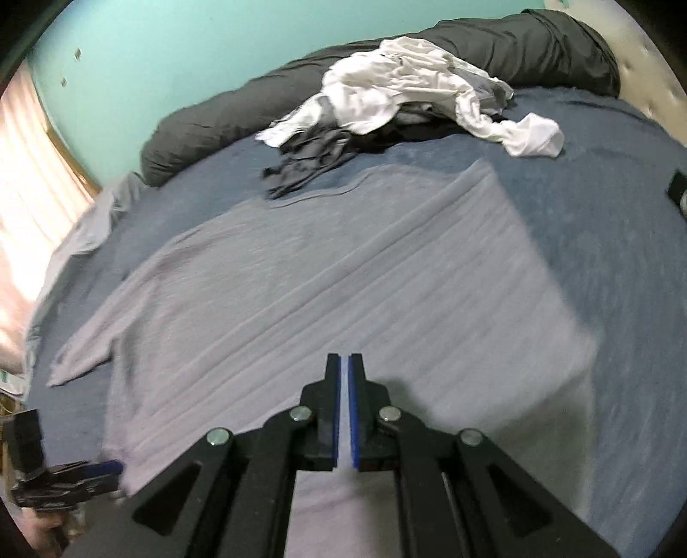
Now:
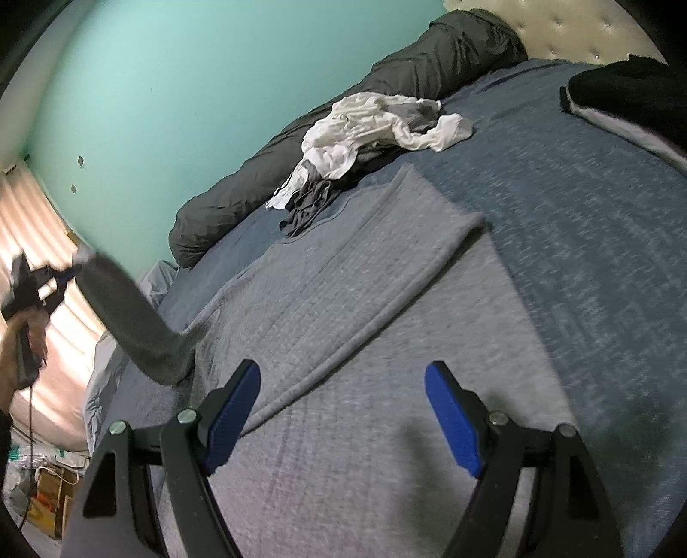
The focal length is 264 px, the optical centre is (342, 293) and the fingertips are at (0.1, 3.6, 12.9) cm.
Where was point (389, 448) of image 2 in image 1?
out of view
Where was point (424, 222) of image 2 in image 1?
[504, 298]
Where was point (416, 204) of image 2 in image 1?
[493, 247]
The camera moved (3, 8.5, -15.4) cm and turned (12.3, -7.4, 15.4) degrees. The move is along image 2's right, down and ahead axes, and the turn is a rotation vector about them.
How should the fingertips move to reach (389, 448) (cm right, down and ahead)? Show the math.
Same point in image 1: out of view, so can't triangulate
Estimated depth: about 15.6 cm
Right of the camera: about 3.2 cm
Down from the camera: about 10.6 cm
Offset = (right, down, depth) - fingertips = (3.2, 10.6, 15.6) - (0.1, 3.6, 12.9) = (3.1, 7.0, 2.7) cm
Between the fingers? no
